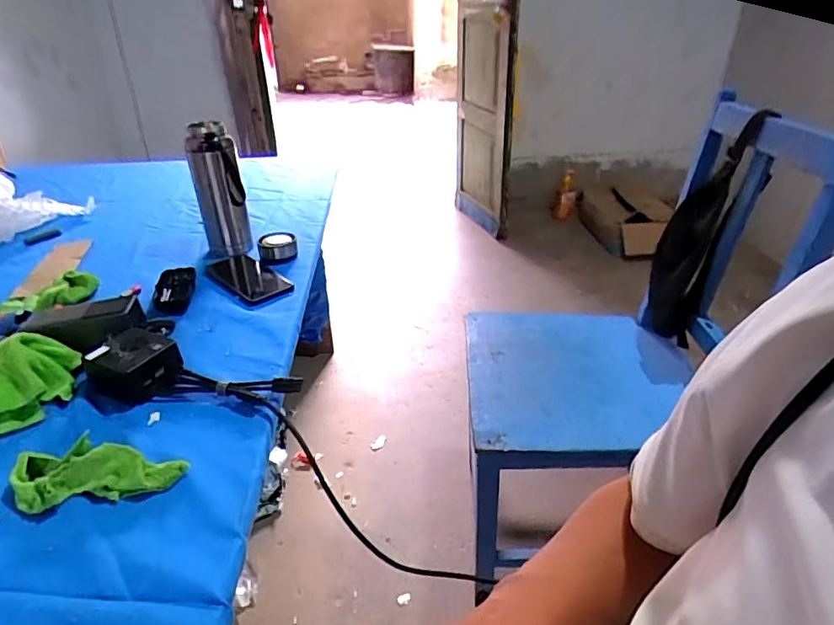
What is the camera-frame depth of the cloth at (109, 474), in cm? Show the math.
Opposite edges: (11, 494), (188, 464)
Physical size parallel to the image plane ≈ 16.8 cm
Size in the image = √((188 - 11)² + (494 - 464)²) = 180 px
Focal length ≈ 510 px
Depth = focal length · physical size / size in the image = 510 · 16.8 / 180 = 47.6 cm
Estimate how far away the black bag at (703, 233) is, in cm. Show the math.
Opposite edges: (757, 110), (664, 337)
Physical size parallel to the image plane ≈ 41.4 cm
Size in the image = √((757 - 664)² + (337 - 110)²) = 245 px
Depth = focal length · physical size / size in the image = 510 · 41.4 / 245 = 86.2 cm
